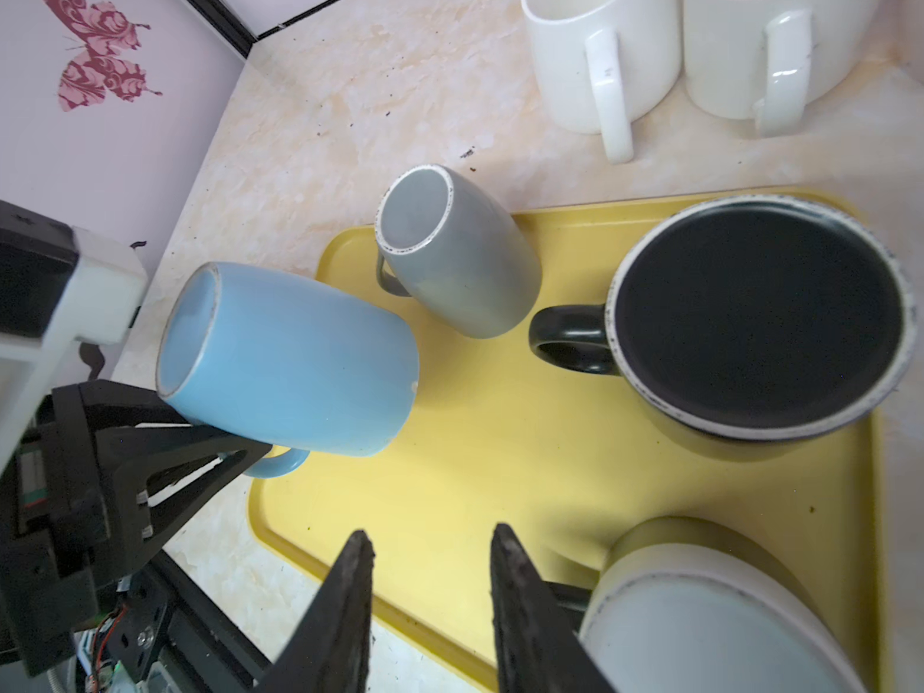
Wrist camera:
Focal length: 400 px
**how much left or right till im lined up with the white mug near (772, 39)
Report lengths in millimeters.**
Right by 157 mm

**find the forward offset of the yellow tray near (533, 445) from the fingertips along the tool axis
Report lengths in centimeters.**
Roughly 13 cm

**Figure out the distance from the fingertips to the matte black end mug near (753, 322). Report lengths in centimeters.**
Roughly 12 cm

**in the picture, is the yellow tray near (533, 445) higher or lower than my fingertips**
Higher

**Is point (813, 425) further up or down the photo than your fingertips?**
Up

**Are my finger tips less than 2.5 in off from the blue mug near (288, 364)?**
No

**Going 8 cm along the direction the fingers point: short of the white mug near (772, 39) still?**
Yes

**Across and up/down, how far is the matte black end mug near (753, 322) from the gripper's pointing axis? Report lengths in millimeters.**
Right by 105 mm / up by 31 mm

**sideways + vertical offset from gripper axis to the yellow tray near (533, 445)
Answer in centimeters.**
Right by 6 cm / down by 8 cm

